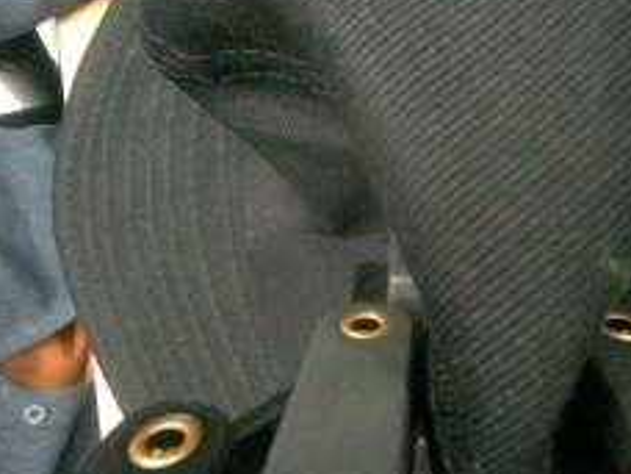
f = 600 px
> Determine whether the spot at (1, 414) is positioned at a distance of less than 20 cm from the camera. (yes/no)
no
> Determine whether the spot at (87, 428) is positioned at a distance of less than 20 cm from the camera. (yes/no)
no
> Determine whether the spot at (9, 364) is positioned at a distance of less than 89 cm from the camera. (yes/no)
yes
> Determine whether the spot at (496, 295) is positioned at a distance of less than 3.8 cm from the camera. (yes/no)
no
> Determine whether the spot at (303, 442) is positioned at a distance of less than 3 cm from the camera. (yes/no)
no
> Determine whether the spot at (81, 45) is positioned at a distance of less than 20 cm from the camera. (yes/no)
no
